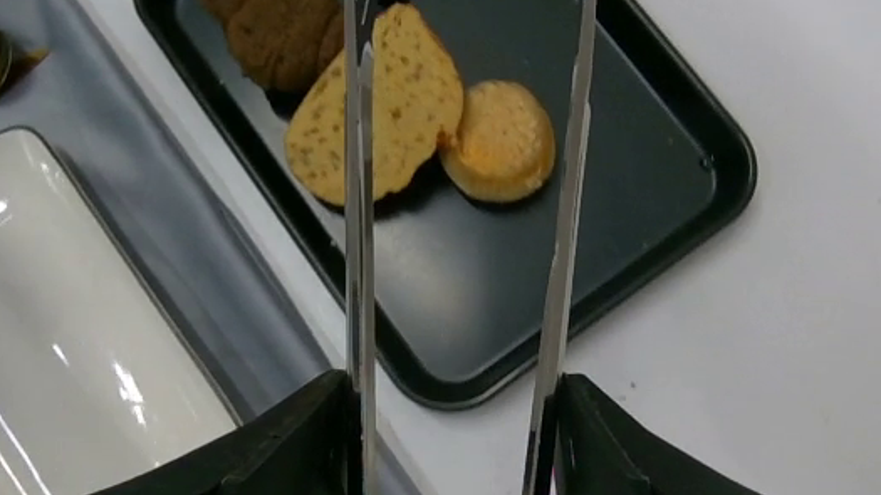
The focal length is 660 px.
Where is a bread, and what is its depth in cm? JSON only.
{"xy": [500, 160], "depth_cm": 35.6}
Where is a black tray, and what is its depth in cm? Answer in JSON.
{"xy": [462, 265], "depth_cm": 38.8}
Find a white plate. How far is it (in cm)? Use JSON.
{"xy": [67, 390], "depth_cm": 37.2}
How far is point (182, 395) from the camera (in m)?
0.36
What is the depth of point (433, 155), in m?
0.39
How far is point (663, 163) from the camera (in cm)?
39.2
